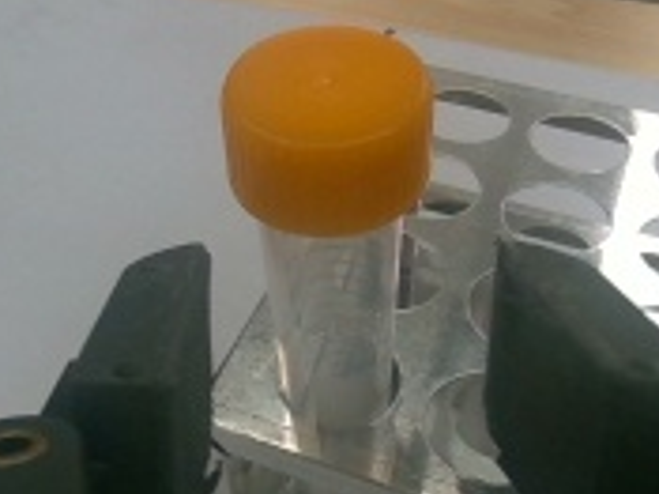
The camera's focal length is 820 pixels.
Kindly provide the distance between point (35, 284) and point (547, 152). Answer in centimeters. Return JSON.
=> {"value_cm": 15.0}
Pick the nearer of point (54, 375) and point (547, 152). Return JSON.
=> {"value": "point (547, 152)"}
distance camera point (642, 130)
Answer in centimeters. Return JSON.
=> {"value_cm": 16.6}
